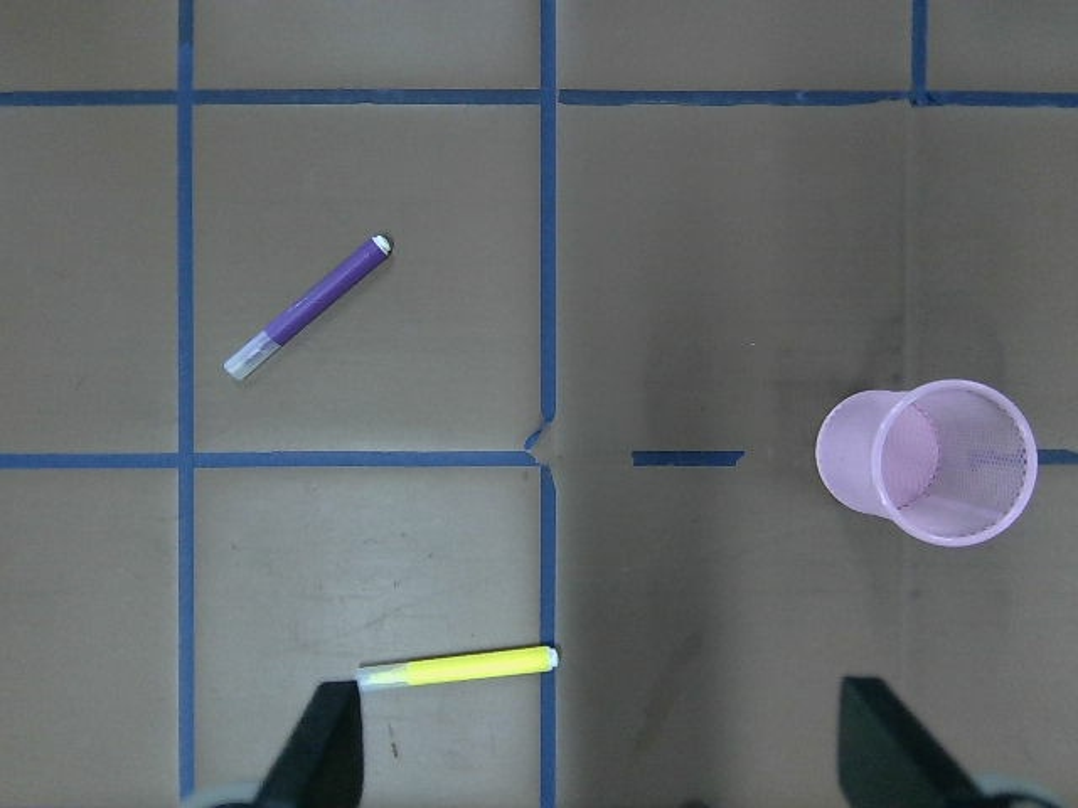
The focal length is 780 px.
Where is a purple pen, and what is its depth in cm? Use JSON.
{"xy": [373, 251], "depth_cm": 50.7}
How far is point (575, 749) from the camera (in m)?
0.52
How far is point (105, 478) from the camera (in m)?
0.51
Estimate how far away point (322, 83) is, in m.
0.52
